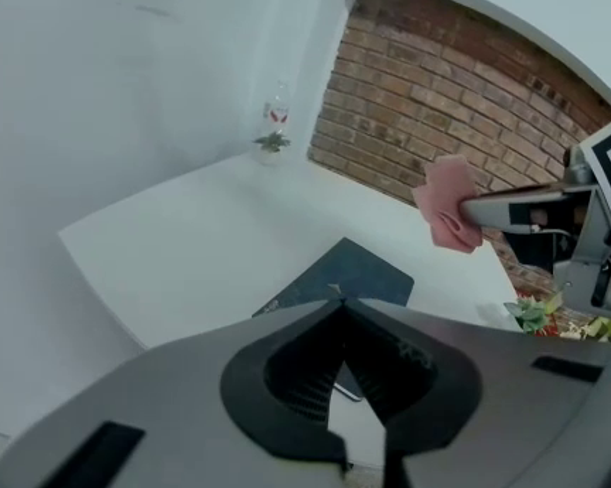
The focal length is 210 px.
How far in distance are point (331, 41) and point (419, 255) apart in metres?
0.724

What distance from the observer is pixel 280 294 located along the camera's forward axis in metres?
0.257

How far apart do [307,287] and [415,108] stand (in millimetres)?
696

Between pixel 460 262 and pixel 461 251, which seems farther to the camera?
pixel 460 262

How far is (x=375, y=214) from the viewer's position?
48.7 centimetres

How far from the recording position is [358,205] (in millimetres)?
500

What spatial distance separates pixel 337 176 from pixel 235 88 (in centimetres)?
38.5

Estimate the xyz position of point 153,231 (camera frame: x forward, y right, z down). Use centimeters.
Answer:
(29.2, -22.3, -1.0)

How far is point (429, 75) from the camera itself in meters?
0.487

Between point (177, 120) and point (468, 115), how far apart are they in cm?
87.0

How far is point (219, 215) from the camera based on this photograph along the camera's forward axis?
0.354 metres

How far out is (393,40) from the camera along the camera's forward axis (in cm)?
46.3

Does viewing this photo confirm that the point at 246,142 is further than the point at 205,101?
Yes

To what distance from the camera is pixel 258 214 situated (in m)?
0.381

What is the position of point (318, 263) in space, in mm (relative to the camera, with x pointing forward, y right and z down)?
(308, 19, 28)

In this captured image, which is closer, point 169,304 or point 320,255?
point 169,304

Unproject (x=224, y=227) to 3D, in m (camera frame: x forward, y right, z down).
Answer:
(0.337, -0.129, -0.024)

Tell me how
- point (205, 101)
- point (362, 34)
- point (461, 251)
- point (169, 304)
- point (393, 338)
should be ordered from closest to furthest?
point (393, 338), point (461, 251), point (169, 304), point (205, 101), point (362, 34)

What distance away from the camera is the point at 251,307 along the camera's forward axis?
25.3 centimetres

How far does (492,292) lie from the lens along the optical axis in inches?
14.04

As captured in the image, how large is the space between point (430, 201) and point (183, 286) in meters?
0.296

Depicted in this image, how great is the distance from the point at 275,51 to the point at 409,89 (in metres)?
0.463

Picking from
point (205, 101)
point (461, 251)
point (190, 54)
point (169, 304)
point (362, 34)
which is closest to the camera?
point (461, 251)
